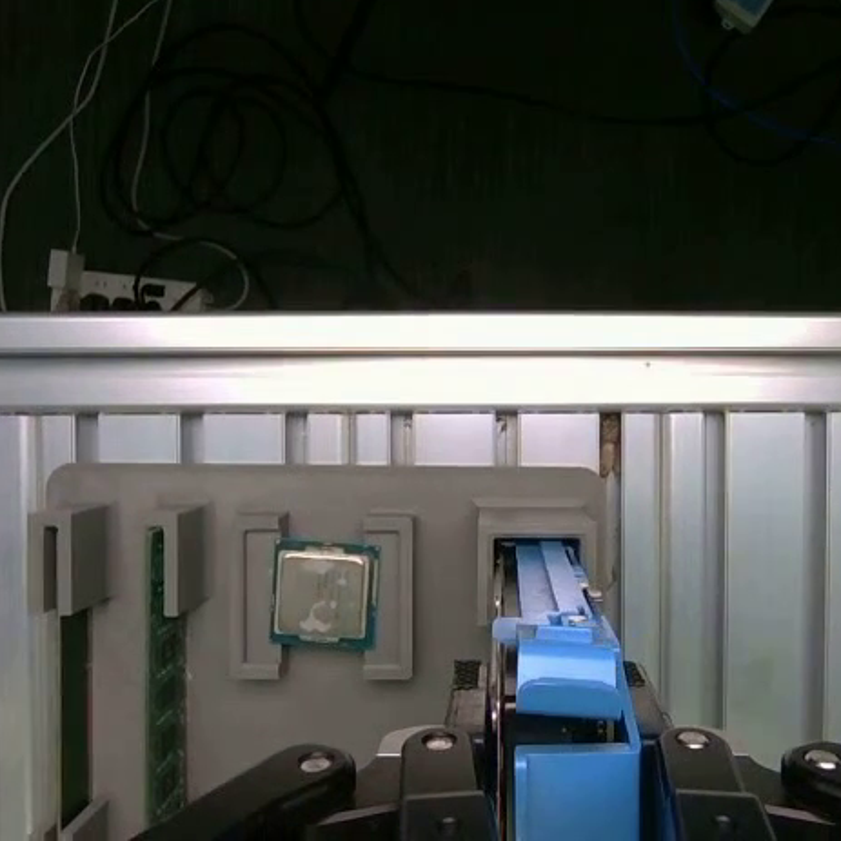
Q1. Excluding the object nearer the right edge of the view, which one remains, the processor chip seen at (322, 593) or the disk seen at (551, 578)?
A1. the processor chip

Q2. If you number the objects in this photo along a horizontal line so that the disk seen at (551, 578) gets a larger number than the processor chip seen at (322, 593), do you start counting from the left or right?
A2. left

